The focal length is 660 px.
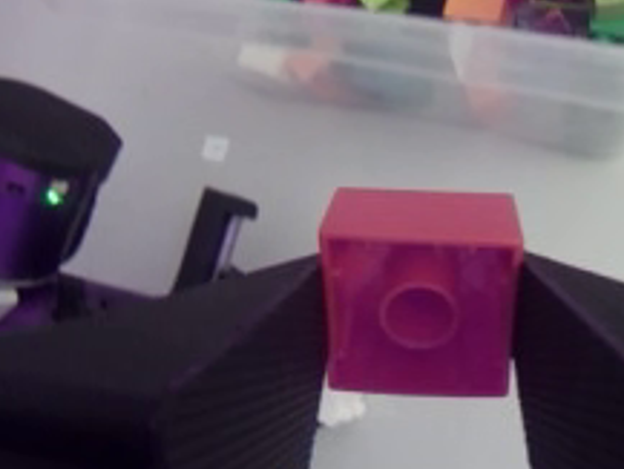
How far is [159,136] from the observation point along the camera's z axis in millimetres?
444

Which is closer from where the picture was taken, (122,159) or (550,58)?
(550,58)

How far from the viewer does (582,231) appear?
0.311 meters

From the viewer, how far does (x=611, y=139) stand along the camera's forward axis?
0.900ft

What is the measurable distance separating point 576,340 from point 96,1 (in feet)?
0.769

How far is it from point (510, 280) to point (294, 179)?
299mm

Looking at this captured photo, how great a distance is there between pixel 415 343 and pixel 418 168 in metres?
0.266

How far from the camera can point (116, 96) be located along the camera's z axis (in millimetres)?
472

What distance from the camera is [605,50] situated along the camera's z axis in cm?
15.0

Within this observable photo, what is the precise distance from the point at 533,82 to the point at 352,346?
10.1 centimetres

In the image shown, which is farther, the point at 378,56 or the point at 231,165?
the point at 231,165

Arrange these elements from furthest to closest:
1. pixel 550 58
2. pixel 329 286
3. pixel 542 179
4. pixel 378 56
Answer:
1. pixel 542 179
2. pixel 378 56
3. pixel 550 58
4. pixel 329 286

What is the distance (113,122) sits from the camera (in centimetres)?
46.7

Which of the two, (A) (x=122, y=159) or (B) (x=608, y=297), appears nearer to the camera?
(B) (x=608, y=297)

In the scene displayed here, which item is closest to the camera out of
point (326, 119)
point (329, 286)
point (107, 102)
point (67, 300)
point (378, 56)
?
point (329, 286)

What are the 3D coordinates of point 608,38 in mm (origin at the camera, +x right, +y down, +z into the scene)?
(145, -94, 288)

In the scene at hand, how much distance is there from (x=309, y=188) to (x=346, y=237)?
286 mm

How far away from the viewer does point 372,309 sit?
0.336 feet

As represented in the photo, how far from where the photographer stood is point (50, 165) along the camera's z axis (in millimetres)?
215

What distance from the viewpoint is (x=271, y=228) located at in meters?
0.390

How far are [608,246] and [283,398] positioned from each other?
0.885ft

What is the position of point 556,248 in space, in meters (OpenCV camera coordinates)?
(0.122, 0.010, 0.316)

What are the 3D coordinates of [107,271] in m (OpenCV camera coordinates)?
(-0.142, 0.030, 0.443)
